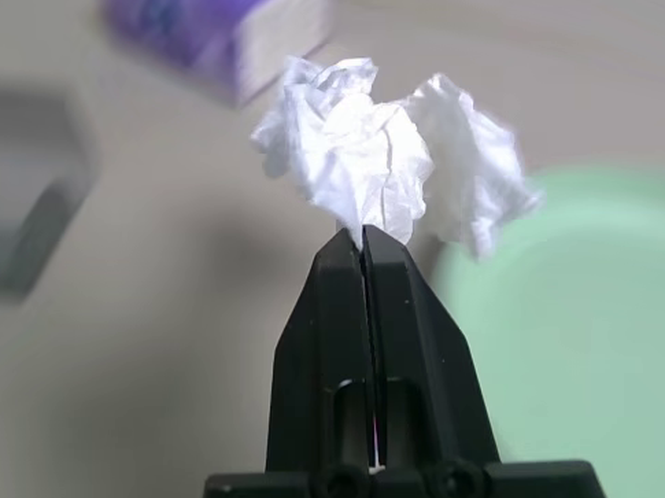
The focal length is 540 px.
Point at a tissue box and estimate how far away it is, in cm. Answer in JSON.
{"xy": [222, 19], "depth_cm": 30.5}
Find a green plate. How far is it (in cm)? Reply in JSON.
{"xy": [612, 321], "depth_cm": 22.9}
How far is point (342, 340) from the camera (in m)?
0.092
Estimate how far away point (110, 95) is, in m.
0.327
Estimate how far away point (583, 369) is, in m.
0.214
